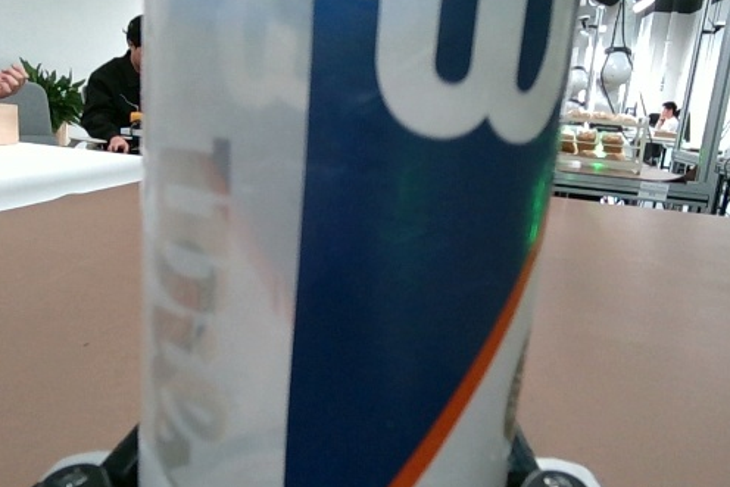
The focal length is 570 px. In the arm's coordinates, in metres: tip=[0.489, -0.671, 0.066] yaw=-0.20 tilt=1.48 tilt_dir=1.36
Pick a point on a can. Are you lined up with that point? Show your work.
Can: pixel (361, 22)
Spot straight below the gripper: below the picture
Error right in the picture ≈ 0.002 m
Error up in the picture ≈ -0.078 m (measured parallel to the ground, though from here the point appears above the landing spot)
Picture right, in the arm's axes = (cos(yaw), sin(yaw)) = (cos(-0.20), sin(-0.20)) = (0.980, -0.199)
Picture up, in the arm's axes = (-sin(yaw), cos(yaw)) = (0.199, 0.980)
Move = error right × picture right + error up × picture up = 0.002 × (0.980, -0.199) + (-0.078) × (0.199, 0.980) = (-0.014, -0.077) m
Target = tip + move = (0.489, -0.671) + (-0.014, -0.077) = (0.475, -0.748) m
Distance to move = √((-0.014)² + (-0.077)²) = 0.078 m
Lined up (within 0.02 m)? 0.078 ≥ 0.02, so no
